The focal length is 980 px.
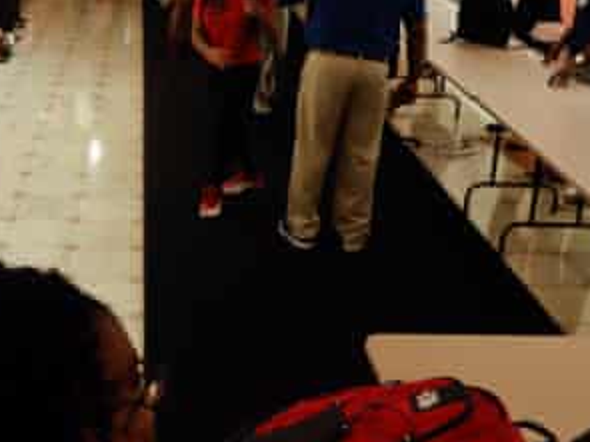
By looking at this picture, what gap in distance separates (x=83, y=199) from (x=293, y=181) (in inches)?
50.6

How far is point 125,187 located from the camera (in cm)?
548

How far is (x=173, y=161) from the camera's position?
597cm

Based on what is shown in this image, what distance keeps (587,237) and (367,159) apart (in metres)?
1.39

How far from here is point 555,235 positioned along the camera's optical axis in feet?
17.0

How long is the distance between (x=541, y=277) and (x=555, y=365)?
2432 millimetres

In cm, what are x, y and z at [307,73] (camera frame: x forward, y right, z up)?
(442, 5, 67)

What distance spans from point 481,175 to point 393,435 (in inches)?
191

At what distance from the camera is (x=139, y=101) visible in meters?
7.30

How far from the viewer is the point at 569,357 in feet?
7.79

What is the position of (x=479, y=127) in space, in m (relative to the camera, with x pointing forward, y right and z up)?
(6.99, 1.28, 0.67)

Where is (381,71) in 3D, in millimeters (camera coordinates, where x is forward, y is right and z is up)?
(4358, 374, 671)

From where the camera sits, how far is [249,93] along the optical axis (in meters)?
4.95

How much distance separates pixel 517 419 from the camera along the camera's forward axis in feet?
6.92

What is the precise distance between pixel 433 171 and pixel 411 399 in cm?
472

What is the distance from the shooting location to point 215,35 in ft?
15.7

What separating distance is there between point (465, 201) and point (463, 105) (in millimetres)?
2377

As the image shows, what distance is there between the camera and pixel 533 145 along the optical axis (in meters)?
3.92
